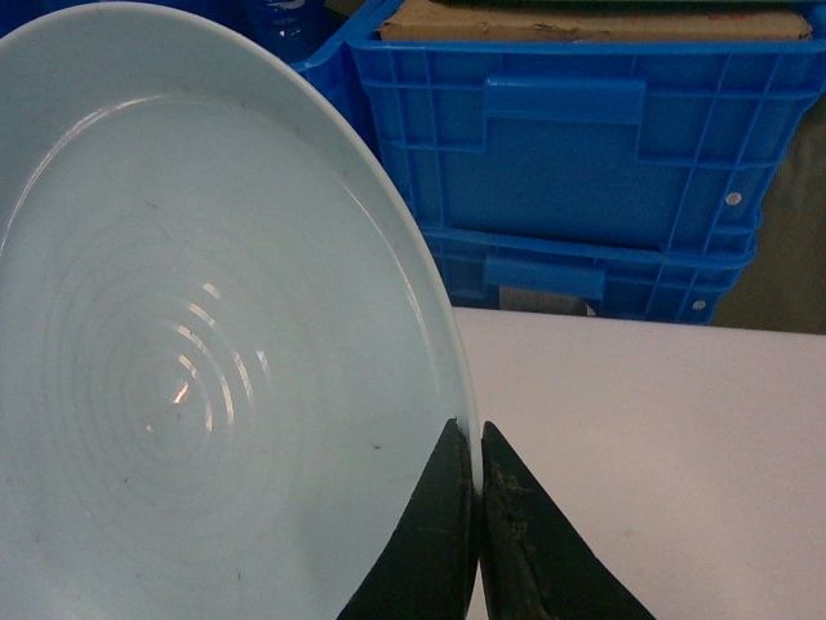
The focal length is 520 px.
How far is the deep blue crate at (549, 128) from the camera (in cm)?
35.7
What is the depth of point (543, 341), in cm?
43.1
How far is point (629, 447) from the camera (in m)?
0.364
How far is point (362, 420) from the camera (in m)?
0.110
